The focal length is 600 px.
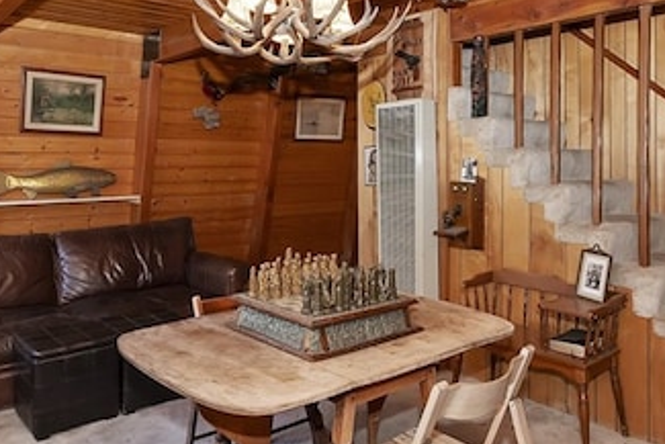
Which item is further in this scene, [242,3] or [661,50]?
[661,50]

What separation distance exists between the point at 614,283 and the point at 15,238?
371 centimetres

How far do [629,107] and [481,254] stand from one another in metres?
1.35

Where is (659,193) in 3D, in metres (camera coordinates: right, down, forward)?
(2.04, -0.19, 3.75)

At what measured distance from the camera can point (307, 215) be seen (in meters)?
6.49

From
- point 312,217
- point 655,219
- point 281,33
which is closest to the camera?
point 281,33

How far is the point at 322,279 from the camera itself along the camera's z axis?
222 cm

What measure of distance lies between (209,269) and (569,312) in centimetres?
247

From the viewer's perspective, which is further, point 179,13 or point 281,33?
point 179,13

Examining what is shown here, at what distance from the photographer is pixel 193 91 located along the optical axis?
496 centimetres

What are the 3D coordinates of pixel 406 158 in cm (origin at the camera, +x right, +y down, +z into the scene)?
(47, -42, 384)

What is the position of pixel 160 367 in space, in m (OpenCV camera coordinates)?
(-0.55, 0.46, 1.98)

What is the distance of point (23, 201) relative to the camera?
4438 mm

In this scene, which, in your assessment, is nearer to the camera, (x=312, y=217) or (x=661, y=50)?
(x=661, y=50)

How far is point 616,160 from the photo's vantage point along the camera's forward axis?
394 cm

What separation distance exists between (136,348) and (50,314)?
1.89 metres

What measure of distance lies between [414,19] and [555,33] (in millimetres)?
909

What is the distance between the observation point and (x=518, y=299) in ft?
11.7

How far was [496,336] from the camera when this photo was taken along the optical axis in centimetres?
233

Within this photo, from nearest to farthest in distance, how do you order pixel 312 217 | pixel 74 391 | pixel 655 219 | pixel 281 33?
pixel 281 33 < pixel 74 391 < pixel 655 219 < pixel 312 217

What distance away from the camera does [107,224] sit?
16.5 feet

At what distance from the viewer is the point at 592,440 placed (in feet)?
10.1

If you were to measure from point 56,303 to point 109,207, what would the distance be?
1.19 metres
